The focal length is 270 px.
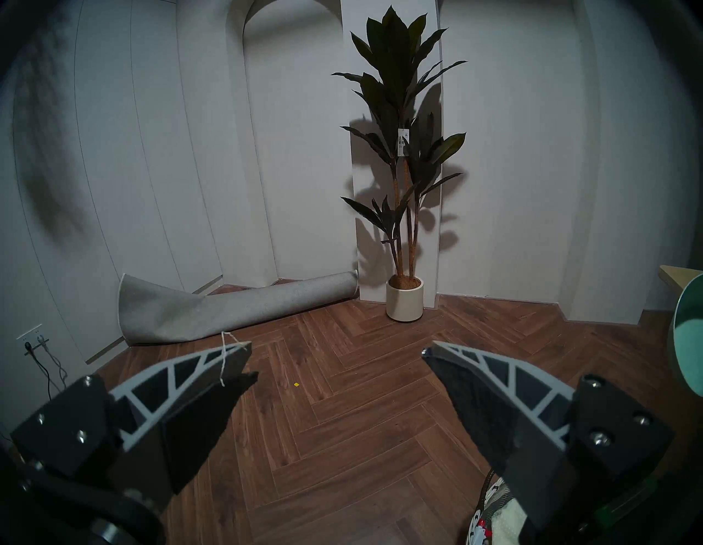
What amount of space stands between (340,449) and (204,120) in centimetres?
209.6

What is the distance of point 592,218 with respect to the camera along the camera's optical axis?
117.5cm

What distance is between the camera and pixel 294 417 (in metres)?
1.017

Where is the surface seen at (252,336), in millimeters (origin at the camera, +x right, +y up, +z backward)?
(-552, -390, -1551)

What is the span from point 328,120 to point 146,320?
1.664 metres

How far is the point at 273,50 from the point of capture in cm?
155.7

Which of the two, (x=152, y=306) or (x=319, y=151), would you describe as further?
(x=319, y=151)

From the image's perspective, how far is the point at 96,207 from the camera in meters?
1.246

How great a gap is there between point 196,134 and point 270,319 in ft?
4.658

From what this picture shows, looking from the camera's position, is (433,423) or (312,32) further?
(312,32)

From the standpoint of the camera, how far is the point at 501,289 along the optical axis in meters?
1.673

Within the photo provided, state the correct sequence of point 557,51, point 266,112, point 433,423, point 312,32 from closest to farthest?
1. point 433,423
2. point 557,51
3. point 312,32
4. point 266,112

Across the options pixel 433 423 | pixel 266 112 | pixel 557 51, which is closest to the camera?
pixel 433 423

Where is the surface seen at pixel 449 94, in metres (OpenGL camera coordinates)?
(0.572, 0.978, -1.365)

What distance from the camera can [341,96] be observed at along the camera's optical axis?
5.064ft

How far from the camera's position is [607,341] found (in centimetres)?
116.8

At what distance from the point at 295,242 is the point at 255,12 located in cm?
165.5

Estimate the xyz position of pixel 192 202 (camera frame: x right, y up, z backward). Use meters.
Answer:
(-1.135, 0.505, -1.877)

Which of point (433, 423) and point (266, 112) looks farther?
point (266, 112)

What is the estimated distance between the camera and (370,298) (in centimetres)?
181.5

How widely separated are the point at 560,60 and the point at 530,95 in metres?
0.277

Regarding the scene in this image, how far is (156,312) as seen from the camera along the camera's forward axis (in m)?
1.502

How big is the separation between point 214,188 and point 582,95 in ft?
7.884
